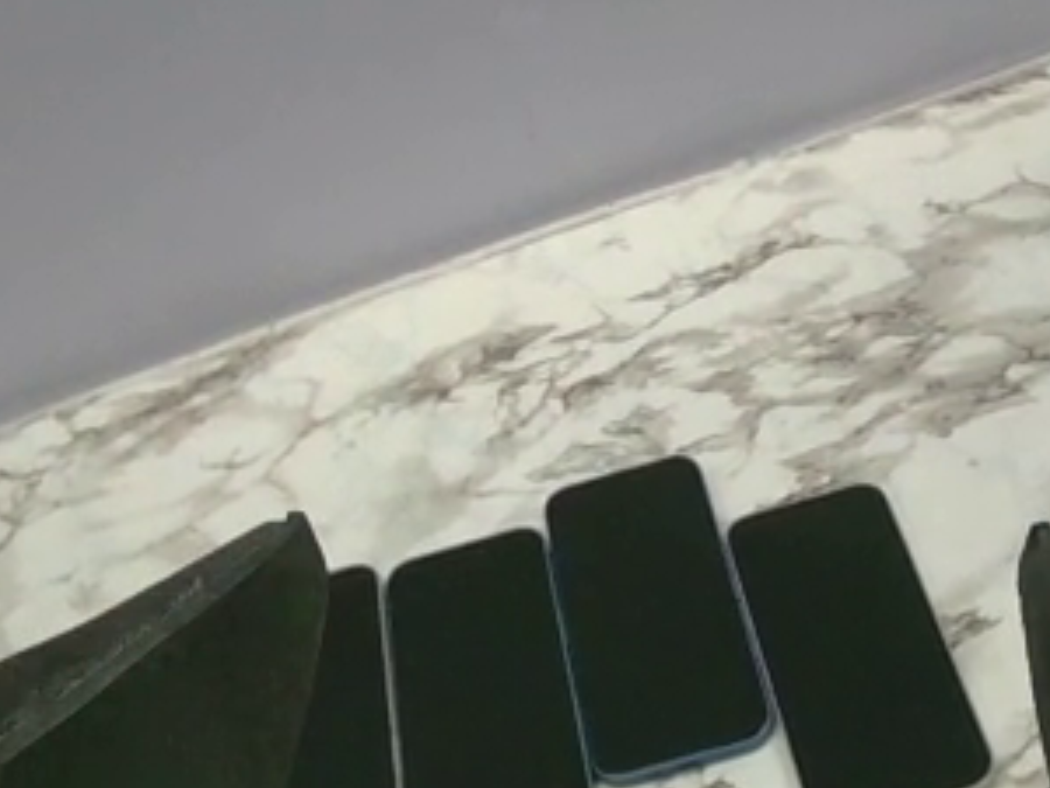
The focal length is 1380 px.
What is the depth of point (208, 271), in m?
0.708
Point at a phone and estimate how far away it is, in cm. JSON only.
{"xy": [876, 719], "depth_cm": 51.0}
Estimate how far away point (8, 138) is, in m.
0.626
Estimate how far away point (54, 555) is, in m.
0.638
